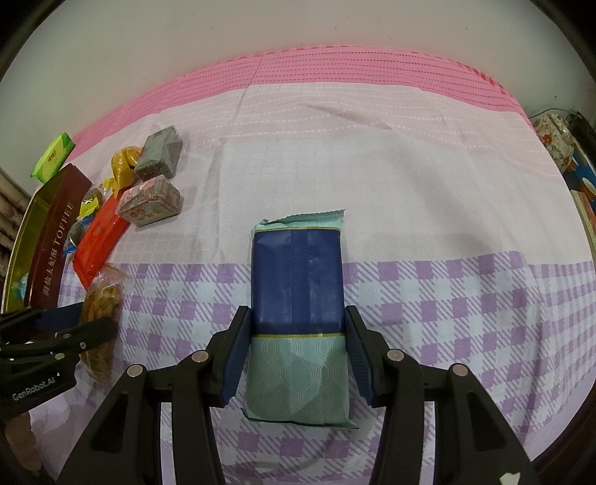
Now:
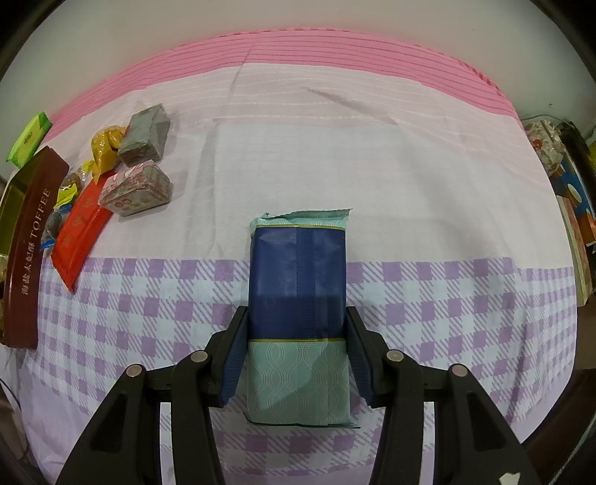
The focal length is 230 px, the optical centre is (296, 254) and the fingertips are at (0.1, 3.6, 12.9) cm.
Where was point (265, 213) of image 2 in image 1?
[263, 220]
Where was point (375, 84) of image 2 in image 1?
[371, 94]
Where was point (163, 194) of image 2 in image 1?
[173, 205]
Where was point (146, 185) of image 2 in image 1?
[157, 196]
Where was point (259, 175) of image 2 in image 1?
[259, 188]
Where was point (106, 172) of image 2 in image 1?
[124, 187]
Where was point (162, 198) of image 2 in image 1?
[172, 209]
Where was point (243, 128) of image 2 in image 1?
[246, 146]
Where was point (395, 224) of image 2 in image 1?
[391, 223]
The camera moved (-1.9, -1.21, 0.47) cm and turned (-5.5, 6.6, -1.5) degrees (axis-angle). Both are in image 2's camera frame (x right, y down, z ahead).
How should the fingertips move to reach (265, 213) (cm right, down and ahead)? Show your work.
Same point in image 1: (263, 220)
Lens distortion: small
Corrected for the turn = (263, 220) rotated by (5.5, -6.6, 1.5) degrees = (236, 195)
Disparity in x = 236 - 265 = -29 px
Pixels from centre = 236 - 296 = -60 px
Depth = (focal length · move right - pixels from centre · move ahead) / disparity = (230 · (-1.9) - (-60) · 0.47) / (-29) = (-437 - (-28.2)) / (-29) = -408.8 / (-29) = 14.1 cm
Right of the camera = (x - centre x) · depth / focal length = (265 - 296) · 14.1 / 230 = -1.9 cm
Down from the camera = (y - centre y) · depth / focal length = (213 - 254) · 14.1 / 230 = -2.5 cm
Offset = (right, down, depth) - fingertips = (-1.9, -2.5, 14.1) - (0.1, 3.6, 12.9) = (-2.0, -6.1, 1.2) cm
Would the fingertips close on that exact spot? no
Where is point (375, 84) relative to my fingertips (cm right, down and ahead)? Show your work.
Same point in image 1: (371, 94)
Lens distortion: too large to triangulate
Depth ≈ 19.3 cm
Right of the camera ≈ 8.7 cm
Down from the camera ≈ -18.8 cm
Offset = (right, down, depth) - fingertips = (8.7, -18.8, 19.3) - (0.1, 3.6, 12.9) = (8.6, -22.4, 6.4) cm
Would the fingertips close on that exact spot? no
